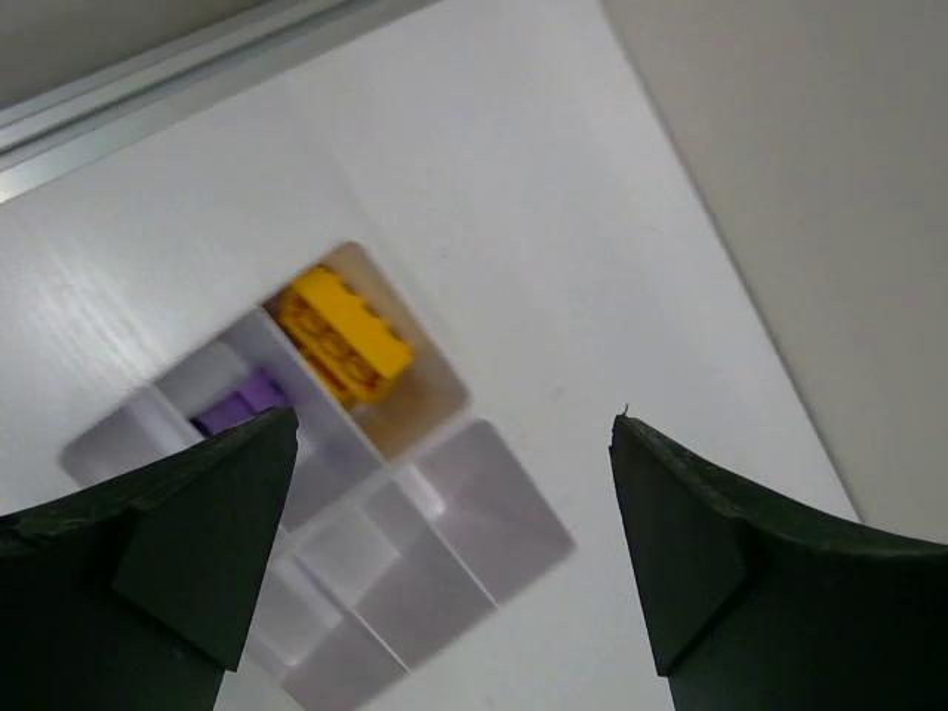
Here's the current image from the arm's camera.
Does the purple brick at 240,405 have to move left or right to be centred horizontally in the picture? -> right
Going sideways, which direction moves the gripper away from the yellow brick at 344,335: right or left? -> right
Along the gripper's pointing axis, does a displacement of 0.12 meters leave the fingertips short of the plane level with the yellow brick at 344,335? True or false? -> false
